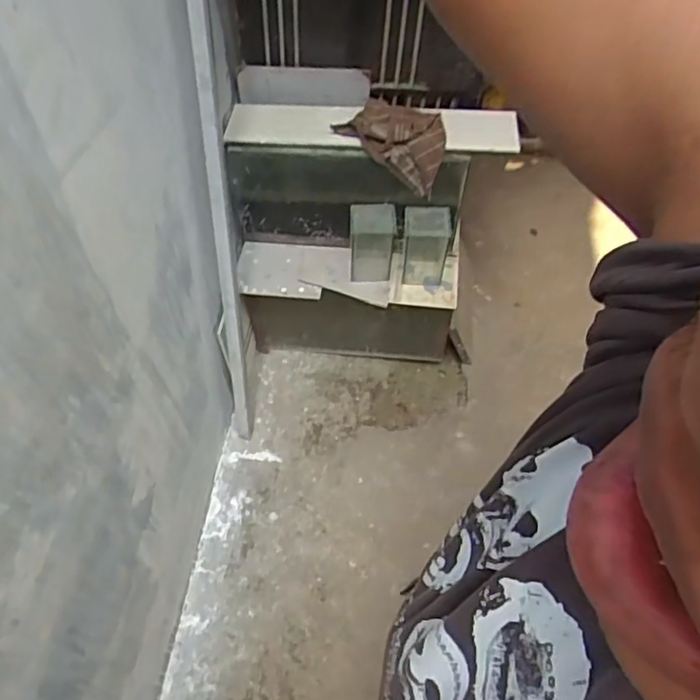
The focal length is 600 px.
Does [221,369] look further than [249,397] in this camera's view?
No

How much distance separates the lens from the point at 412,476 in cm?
171.8

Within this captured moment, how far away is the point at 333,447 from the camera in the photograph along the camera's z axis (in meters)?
1.745

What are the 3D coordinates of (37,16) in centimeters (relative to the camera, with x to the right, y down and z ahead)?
(-39.4, -42.1, 73.4)

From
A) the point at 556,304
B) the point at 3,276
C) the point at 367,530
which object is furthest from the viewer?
the point at 556,304

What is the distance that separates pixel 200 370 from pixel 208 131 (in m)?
0.542

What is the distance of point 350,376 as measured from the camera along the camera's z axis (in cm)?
188.0

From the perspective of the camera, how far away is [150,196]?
3.493 feet

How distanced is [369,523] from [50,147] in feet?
4.009

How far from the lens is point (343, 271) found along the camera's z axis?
161.9 cm

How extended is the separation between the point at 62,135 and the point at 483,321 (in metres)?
1.577

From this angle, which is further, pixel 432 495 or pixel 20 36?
pixel 432 495

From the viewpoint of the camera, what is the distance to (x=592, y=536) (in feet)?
0.360

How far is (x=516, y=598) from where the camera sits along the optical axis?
323 millimetres

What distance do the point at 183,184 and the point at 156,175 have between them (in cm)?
7.7

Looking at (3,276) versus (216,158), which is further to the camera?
(216,158)

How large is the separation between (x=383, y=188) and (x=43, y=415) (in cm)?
98.5

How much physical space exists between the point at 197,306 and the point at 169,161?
42.6 centimetres

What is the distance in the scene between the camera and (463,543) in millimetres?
403

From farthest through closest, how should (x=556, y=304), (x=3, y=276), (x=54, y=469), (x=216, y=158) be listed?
(x=556, y=304) > (x=216, y=158) > (x=54, y=469) > (x=3, y=276)

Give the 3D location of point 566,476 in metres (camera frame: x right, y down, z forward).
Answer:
(0.103, 0.061, 0.300)

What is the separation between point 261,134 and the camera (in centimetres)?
144.5

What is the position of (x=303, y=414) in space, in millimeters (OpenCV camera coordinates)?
(-138, 190, 1769)
